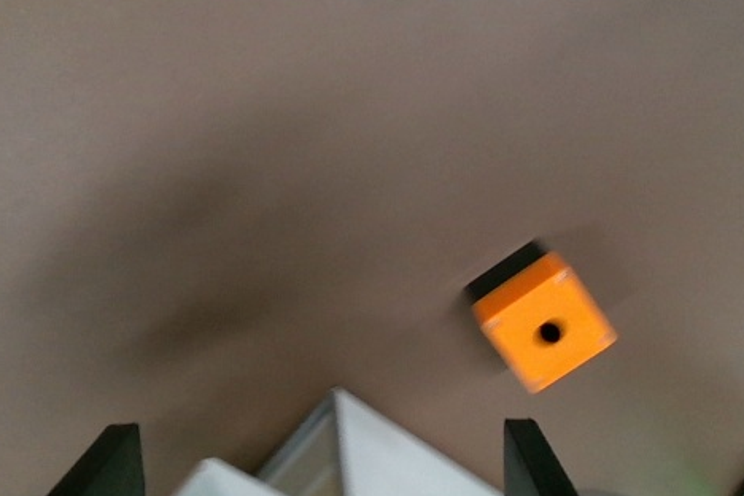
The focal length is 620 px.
[request] Assuming the camera doesn't move, which way should the orange box @ (536, 312) be pushed sideways so it sits in the horizontal centre of the image?
[reply] left
[request] From what you can see, is the orange box @ (536, 312) too wide to fit between fingers opened to 0.17m? (Y/N)
[reply] N
